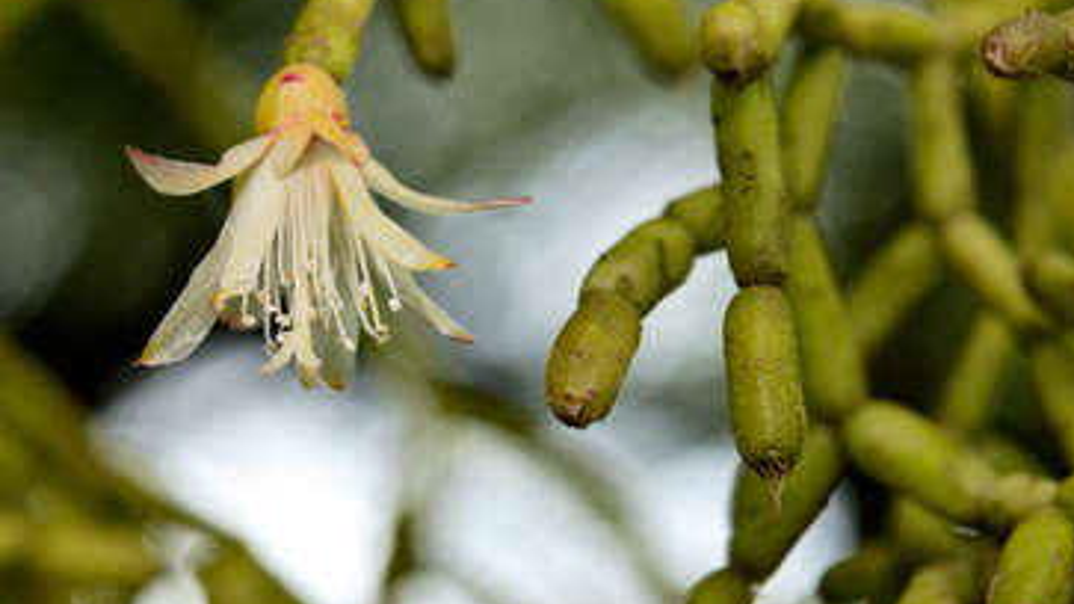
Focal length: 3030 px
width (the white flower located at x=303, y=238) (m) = 0.018
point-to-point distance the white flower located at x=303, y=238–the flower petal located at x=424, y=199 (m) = 0.009
